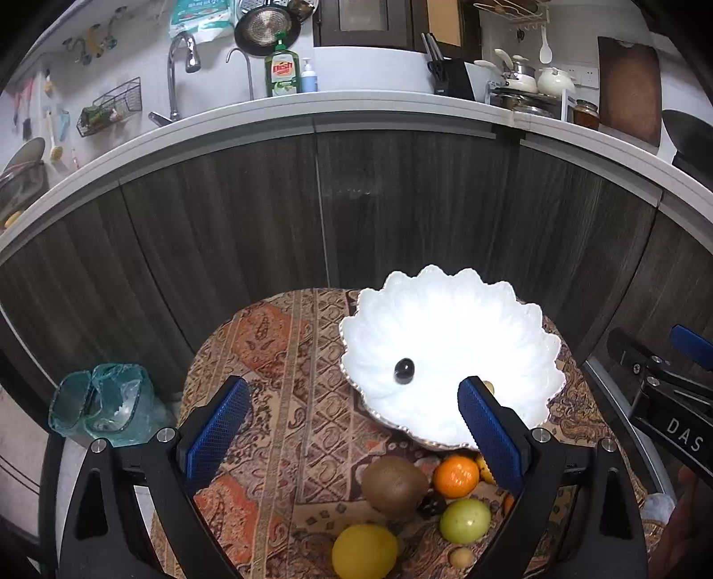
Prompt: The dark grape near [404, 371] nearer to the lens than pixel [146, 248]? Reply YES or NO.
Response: YES.

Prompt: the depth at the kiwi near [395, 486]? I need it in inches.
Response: 7.8 in.

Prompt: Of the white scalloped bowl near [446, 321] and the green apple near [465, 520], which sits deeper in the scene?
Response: The white scalloped bowl.

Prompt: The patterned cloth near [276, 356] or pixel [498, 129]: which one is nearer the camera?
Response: The patterned cloth near [276, 356].

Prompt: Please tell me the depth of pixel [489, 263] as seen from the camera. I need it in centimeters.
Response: 68.5 cm.

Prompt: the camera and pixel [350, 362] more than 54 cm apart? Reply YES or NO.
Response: NO.

